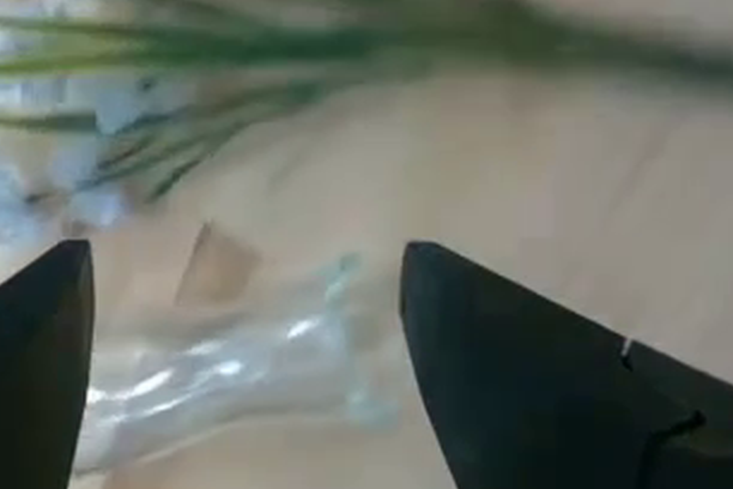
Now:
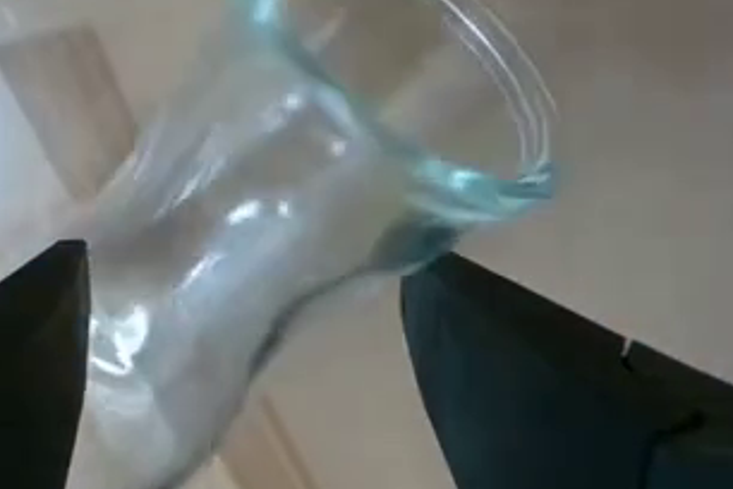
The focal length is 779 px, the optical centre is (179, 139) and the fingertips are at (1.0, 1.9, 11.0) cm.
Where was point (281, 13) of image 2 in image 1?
[340, 291]
